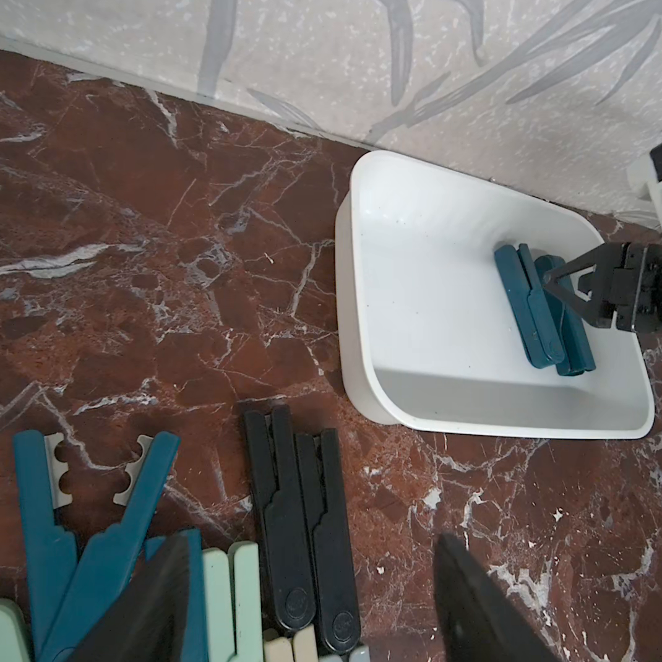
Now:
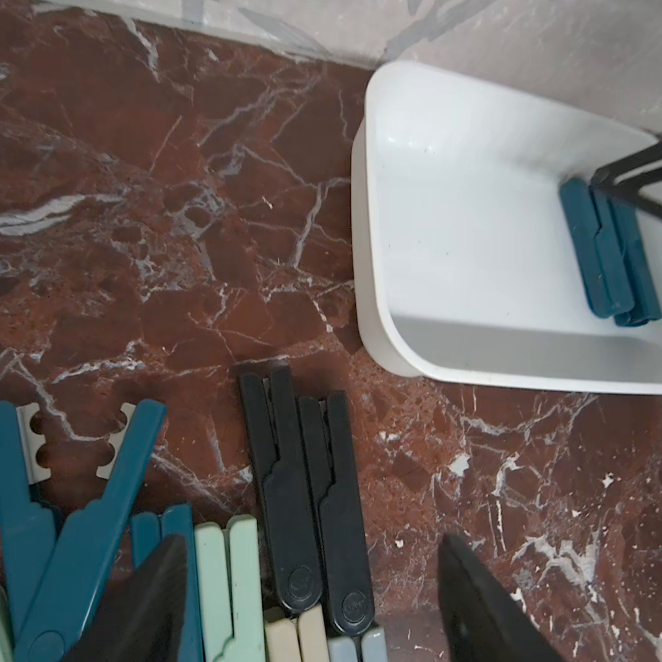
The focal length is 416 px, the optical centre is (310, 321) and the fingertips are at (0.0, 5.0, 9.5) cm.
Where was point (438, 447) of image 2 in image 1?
[414, 482]
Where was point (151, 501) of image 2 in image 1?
[160, 527]
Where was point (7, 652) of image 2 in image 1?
out of view
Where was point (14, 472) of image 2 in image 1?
[40, 497]
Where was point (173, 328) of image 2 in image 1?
[184, 368]
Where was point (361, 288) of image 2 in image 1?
[345, 339]
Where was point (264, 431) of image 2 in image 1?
[265, 463]
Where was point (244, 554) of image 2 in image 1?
[246, 577]
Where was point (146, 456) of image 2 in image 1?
[161, 484]
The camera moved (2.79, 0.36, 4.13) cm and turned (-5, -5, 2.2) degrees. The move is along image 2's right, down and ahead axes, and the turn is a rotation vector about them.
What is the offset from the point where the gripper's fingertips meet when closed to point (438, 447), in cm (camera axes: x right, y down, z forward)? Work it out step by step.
In image 1: (414, 482)
Lens distortion: small
Without the rotation = (414, 482) rotated by (5, 5, -2.2) degrees = (455, 440)
Shift in x = 455 − 438 = 17 px
Pixels from centre = 455 − 310 = 145 px
Depth = (focal length × move right − pixels from centre × move ahead) ÷ shift = (416 × 2.79 − 145 × 4.13) ÷ 17 = (1160.64 − 598.85) ÷ 17 = 561.79 ÷ 17 = 33.0 cm
Right of the camera ≈ 10.2 cm
Down from the camera ≈ 9.4 cm
From the fingertips = (right, down, depth) − fingertips = (10.2, 9.4, 33.0) − (0.0, 5.0, 9.5) = (10.2, 4.4, 23.5) cm
Between the fingers? no
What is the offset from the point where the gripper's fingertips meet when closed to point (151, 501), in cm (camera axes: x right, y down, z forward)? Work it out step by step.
In image 1: (160, 527)
Lens distortion: small
Without the rotation = (160, 527) rotated by (5, 5, -2.2) degrees = (211, 484)
Shift in x = 211 − 151 = 60 px
Pixels from centre = 211 − 310 = -99 px
Depth = (focal length × move right − pixels from centre × move ahead) ÷ shift = (416 × 2.79 − (-99) × 4.13) ÷ 60 = (1160.64 − (-408.87)) ÷ 60 = 1569.51 ÷ 60 = 26.2 cm
Right of the camera ≈ -10.0 cm
Down from the camera ≈ 10.6 cm
From the fingertips = (right, down, depth) − fingertips = (-10.0, 10.6, 26.2) − (0.0, 5.0, 9.5) = (-10.0, 5.6, 16.7) cm
Between the fingers? no
